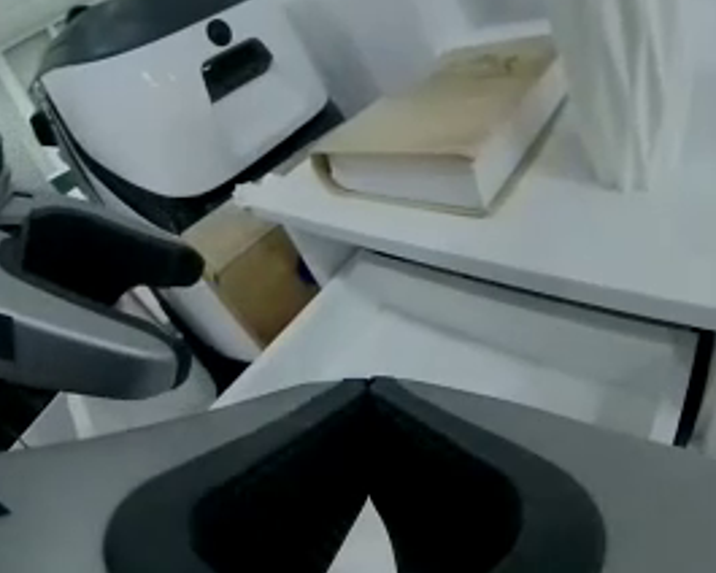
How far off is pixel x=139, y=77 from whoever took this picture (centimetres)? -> 59.0 cm.
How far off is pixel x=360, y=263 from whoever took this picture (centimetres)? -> 46.1 cm.
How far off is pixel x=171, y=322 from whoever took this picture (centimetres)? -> 103.2 cm.
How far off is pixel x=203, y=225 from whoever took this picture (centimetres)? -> 59.4 cm.
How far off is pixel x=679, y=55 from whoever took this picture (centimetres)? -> 13.9 cm.
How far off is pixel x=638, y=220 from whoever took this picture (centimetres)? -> 18.9 cm.
